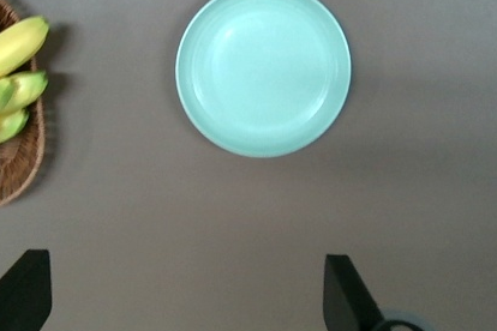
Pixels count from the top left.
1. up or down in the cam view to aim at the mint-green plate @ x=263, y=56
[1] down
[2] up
[2]
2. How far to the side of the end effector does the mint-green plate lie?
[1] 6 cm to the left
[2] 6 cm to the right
[2]
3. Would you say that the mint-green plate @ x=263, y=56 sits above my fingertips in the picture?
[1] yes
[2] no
[1]
